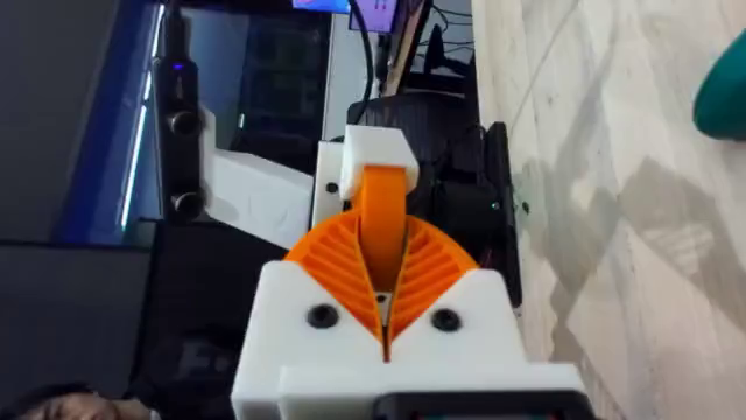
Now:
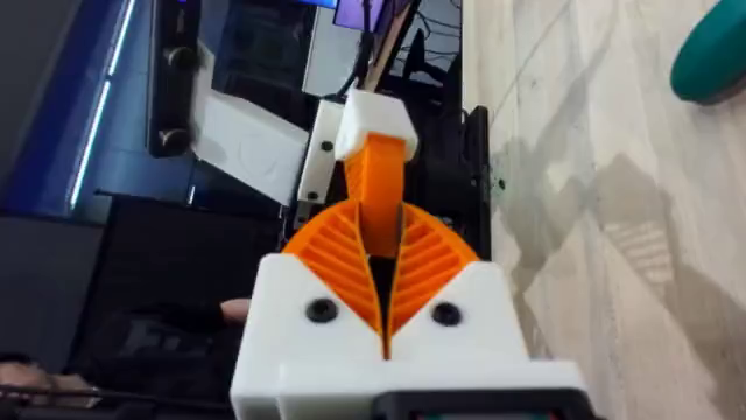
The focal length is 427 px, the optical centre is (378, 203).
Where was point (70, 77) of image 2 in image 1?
[107, 110]
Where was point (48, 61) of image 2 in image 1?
[86, 97]
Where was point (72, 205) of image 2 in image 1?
[122, 232]
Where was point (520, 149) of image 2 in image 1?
[541, 171]
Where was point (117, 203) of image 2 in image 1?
[160, 229]
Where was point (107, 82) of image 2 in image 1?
[143, 107]
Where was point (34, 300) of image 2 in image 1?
[95, 326]
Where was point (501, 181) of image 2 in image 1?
[525, 204]
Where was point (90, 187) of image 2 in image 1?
[135, 214]
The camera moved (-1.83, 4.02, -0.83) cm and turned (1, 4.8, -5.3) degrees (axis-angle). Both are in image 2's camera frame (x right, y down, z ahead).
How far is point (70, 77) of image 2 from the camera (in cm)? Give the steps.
Match in image 1: (107, 110)
Lens distortion: small
Without the rotation = (107, 110) rotated by (-1, -4.8, 5.3) degrees = (65, 85)
Parallax in y = 85 − 77 = 8 px, too small to triangulate
Depth by eye ≈ 220.6 cm
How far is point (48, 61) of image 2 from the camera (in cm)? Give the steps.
Match in image 1: (86, 97)
Lens distortion: small
Without the rotation = (86, 97) rotated by (-1, -4.8, 5.3) degrees = (44, 69)
Parallax in y = 69 − 61 = 8 px, too small to triangulate
Depth by eye ≈ 202.5 cm
